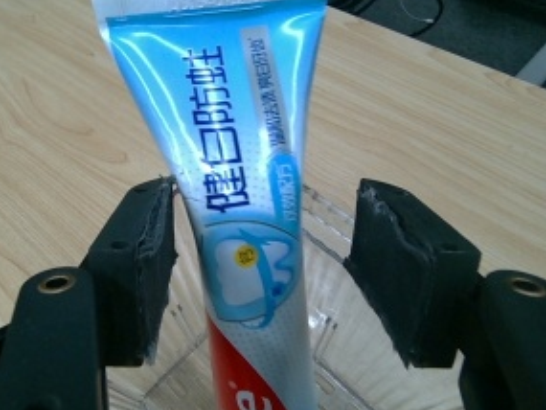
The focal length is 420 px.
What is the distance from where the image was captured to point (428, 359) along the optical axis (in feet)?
0.270

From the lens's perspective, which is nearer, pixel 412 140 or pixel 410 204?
pixel 410 204

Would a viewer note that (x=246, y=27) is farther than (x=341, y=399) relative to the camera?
No

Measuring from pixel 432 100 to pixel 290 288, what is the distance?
25.7 cm

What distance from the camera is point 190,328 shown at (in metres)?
0.218

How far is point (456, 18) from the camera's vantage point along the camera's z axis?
1448mm

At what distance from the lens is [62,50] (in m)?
0.350

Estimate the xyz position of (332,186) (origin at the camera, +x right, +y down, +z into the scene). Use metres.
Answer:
(0.037, -0.012, 0.270)

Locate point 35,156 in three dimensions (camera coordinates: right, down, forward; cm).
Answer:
(-17.1, -3.5, 28.3)

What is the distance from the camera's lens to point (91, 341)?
5.4cm

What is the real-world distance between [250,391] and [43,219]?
206 millimetres

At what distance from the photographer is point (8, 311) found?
221mm

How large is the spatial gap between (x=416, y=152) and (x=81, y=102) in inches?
9.90

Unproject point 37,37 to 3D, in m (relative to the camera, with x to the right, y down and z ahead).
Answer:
(-0.218, -0.156, 0.362)

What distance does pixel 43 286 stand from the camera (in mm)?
64

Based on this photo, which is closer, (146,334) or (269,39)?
(146,334)

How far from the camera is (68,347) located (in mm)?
53

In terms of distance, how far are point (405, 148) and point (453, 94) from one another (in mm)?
67

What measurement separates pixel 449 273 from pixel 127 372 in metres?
0.181

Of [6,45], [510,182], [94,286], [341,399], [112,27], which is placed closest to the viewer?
[94,286]

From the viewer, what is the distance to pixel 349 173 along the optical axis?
0.276m

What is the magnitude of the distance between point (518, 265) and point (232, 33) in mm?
213

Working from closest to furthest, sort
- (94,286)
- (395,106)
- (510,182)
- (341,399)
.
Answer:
(94,286) < (341,399) < (510,182) < (395,106)
